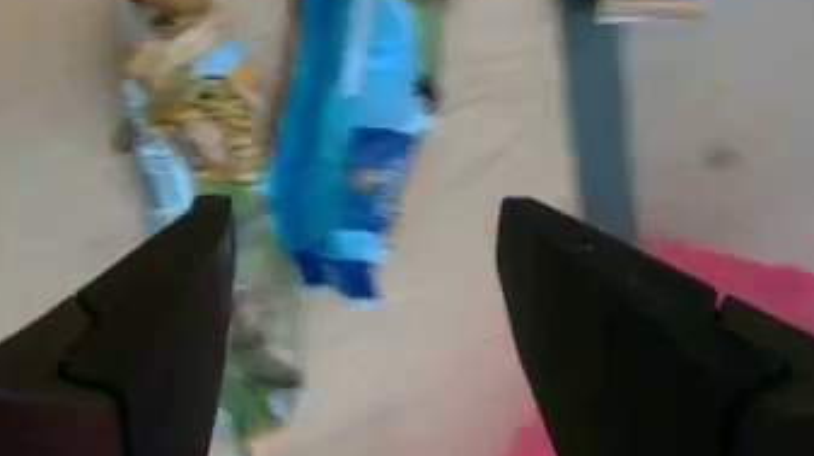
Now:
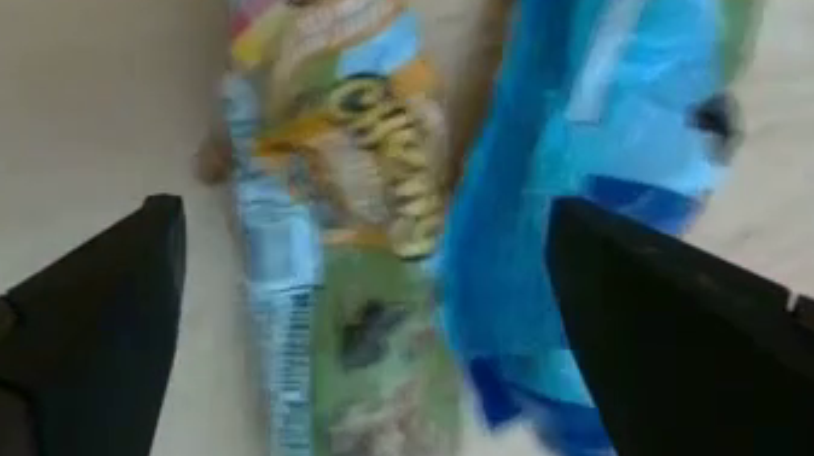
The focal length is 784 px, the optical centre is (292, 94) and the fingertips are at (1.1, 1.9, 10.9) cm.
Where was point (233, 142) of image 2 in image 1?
[132, 122]
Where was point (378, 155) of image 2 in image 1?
[221, 123]
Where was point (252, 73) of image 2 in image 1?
[140, 79]
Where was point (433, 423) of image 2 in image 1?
[277, 295]
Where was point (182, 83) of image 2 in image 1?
[96, 89]
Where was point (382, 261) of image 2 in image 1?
[227, 187]
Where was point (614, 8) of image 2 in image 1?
[357, 26]
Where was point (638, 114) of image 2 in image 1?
[381, 89]
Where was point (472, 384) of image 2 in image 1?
[295, 263]
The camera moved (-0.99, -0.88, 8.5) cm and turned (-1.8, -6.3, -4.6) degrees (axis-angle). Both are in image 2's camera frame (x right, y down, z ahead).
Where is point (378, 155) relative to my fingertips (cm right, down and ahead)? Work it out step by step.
In image 1: (221, 123)
Lens distortion: small
With the camera's turn undone = (221, 123) rotated by (1.8, 6.3, 4.6) degrees = (306, 96)
Shift in x = 306 - 378 = -72 px
Pixels from centre = 306 - 292 = 14 px
Depth = (focal length * move right - pixels from centre * move ahead) / shift = (784 * (-0.99) - 14 * 8.5) / (-72) = (-776.16 - 119) / (-72) = -895.16 / (-72) = 12.4 cm
Right of the camera = (x - centre x) * depth / focal length = (378 - 292) * 12.4 / 784 = 1.4 cm
Down from the camera = (y - centre y) * depth / focal length = (155 - 94) * 12.4 / 784 = 1.0 cm
From the fingertips = (right, down, depth) - fingertips = (1.4, 1.0, 12.4) - (1.1, 1.9, 10.9) = (0.3, -0.9, 1.5) cm
Between the fingers? no
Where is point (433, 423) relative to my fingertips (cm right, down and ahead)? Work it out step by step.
In image 1: (277, 295)
Lens distortion: small
With the camera's turn undone = (277, 295) rotated by (1.8, 6.3, 4.6) degrees = (348, 271)
Shift in y = 271 - 423 = -152 px
Pixels from centre = 271 - 94 = 177 px
Depth = (focal length * move down - pixels from centre * move ahead) / shift = (784 * (-0.88) - 177 * 8.5) / (-152) = (-689.92 - 1504.5) / (-152) = -2194.42 / (-152) = 14.4 cm
Right of the camera = (x - centre x) * depth / focal length = (433 - 292) * 14.4 / 784 = 2.6 cm
Down from the camera = (y - centre y) * depth / focal length = (423 - 94) * 14.4 / 784 = 6.0 cm
From the fingertips = (right, down, depth) - fingertips = (2.6, 6.0, 14.4) - (1.1, 1.9, 10.9) = (1.5, 4.1, 3.5) cm
Between the fingers? no
